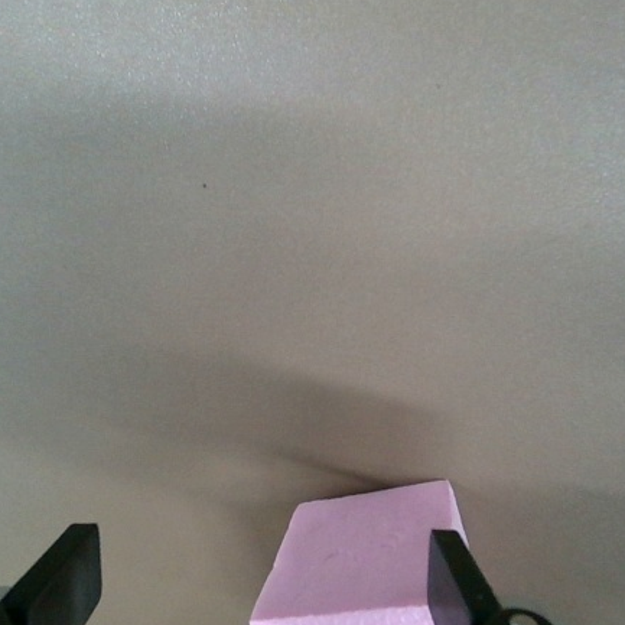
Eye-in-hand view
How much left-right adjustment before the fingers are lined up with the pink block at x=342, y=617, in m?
right by 0.022 m
